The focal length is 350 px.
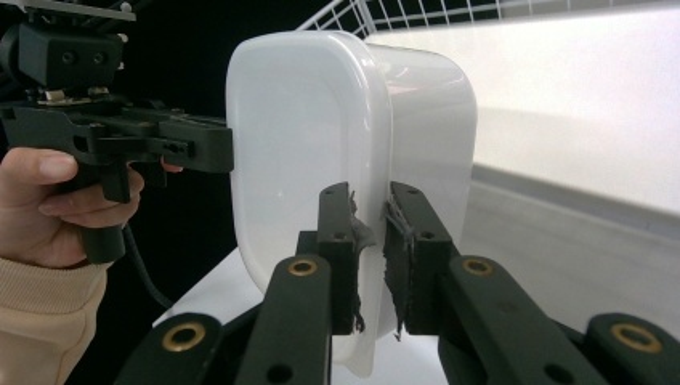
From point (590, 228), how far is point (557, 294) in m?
0.075

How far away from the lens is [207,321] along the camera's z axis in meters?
0.058

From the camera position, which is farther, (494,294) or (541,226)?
(541,226)

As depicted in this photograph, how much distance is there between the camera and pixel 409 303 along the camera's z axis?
0.079 meters

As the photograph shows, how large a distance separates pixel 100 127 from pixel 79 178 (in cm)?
5.7

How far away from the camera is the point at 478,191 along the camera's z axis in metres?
0.410

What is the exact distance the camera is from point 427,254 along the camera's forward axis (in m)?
0.076

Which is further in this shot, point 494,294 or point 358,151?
point 358,151

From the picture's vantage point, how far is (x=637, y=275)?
0.277 meters

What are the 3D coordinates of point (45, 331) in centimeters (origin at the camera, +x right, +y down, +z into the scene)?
(-21.0, 9.9, 24.7)

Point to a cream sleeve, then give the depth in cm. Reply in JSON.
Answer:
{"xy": [40, 320], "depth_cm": 24.5}

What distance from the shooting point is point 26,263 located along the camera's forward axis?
9.10 inches

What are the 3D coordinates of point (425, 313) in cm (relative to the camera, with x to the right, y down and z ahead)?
(2.0, 2.7, 7.9)

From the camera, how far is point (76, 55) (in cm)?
20.2

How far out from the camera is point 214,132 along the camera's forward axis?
178 mm

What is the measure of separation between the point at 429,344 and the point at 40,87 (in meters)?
0.351

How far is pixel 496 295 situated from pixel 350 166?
7.6cm

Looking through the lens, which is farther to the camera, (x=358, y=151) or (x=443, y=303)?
(x=358, y=151)
